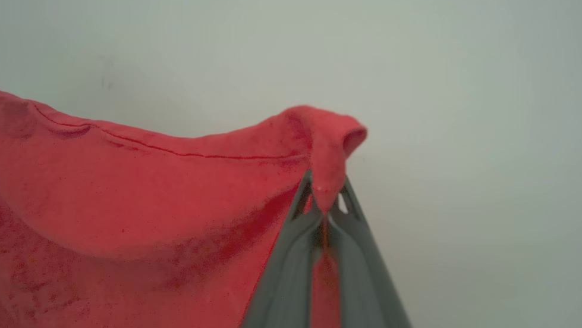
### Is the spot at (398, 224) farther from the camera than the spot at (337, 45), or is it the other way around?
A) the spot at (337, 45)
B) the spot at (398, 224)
A)

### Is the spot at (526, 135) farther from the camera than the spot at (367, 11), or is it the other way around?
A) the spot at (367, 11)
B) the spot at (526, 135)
A)

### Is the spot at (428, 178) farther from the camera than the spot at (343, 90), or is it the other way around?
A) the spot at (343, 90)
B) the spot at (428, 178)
A)

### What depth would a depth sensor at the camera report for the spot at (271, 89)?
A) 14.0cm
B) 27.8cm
B)

